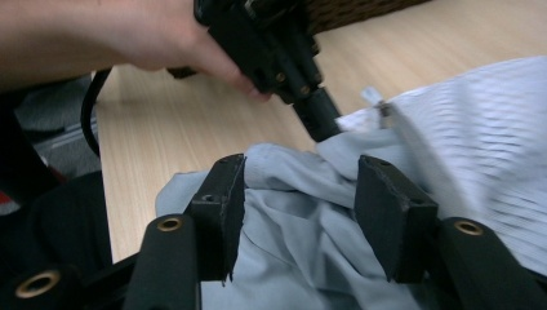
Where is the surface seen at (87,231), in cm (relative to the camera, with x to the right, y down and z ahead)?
(-19.7, 8.2, 29.5)

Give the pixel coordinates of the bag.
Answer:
(465, 149)

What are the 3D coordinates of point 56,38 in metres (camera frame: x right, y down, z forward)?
(-0.157, -0.084, 0.201)

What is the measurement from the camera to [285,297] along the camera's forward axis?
0.590ft

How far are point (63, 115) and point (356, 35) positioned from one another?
1305 mm

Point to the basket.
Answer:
(360, 10)

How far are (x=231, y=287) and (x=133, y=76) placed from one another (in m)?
0.266

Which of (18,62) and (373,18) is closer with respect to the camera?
(18,62)

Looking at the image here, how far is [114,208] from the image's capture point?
0.236m

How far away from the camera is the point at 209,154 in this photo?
25.7cm

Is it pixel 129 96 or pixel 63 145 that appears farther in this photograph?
pixel 63 145

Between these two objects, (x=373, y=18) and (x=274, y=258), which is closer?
(x=274, y=258)

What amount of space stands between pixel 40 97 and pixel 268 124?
1460 millimetres

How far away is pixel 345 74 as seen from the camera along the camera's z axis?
29.2 cm

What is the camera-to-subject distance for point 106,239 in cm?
29.0

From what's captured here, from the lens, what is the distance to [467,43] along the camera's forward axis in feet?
0.975

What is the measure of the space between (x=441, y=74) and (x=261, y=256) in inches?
9.68

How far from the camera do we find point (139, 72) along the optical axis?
1.087ft

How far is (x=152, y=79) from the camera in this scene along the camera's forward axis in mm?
322

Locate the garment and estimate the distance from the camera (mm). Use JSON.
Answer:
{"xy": [293, 226], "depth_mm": 188}
